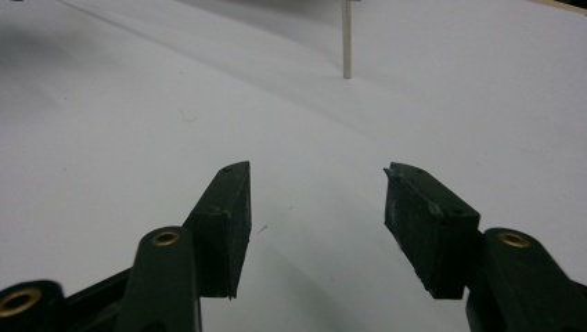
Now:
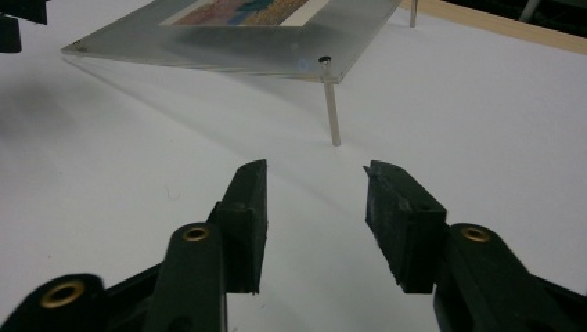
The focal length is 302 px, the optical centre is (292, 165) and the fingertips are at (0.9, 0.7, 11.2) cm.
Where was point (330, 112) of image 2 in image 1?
[344, 38]
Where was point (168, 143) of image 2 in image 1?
[177, 75]
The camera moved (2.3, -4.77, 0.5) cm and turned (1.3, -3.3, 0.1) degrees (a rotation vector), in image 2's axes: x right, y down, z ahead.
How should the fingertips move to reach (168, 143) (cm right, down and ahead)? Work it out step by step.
Same point in image 1: (177, 75)
Lens distortion: small
Corrected for the turn = (177, 75) rotated by (-1.3, 3.3, -0.1) degrees = (197, 84)
Parallax in y = 84 - 143 = -59 px
Pixels from centre = 84 - 165 = -81 px
Depth = (focal length * move down - pixels from centre * move ahead) / parallax = (302 * (-4.77) - (-81) * 0.5) / (-59) = (-1440.54 - (-40.5)) / (-59) = -1400.04 / (-59) = 23.7 cm
Right of the camera = (x - centre x) * depth / focal length = (168 - 292) * 23.7 / 302 = -9.7 cm
Down from the camera = (y - centre y) * depth / focal length = (143 - 165) * 23.7 / 302 = -1.7 cm
Offset = (right, down, depth) - fingertips = (-9.7, -1.7, 23.7) - (0.9, 0.7, 11.2) = (-10.6, -2.4, 12.5) cm
Would the fingertips close on that exact spot? no
